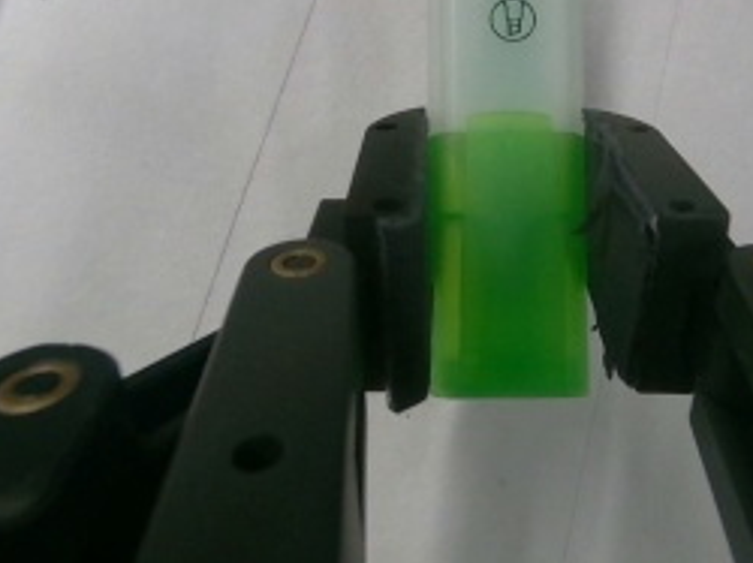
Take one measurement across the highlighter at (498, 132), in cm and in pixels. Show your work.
Real span: about 2.2 cm
Edge pixels: (429, 132), (582, 132)
Span in pixels = 582 - 429 = 153 px
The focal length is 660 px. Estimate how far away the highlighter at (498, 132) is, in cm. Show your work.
Distance = focal length * real span / span in pixels = 660 * 2.2 / 153 = 9.5 cm
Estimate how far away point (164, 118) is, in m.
0.165
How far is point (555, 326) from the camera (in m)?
0.091
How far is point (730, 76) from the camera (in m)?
0.160
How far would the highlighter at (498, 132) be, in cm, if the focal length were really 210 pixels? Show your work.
Distance = focal length * real span / span in pixels = 210 * 2.2 / 153 = 3.0 cm
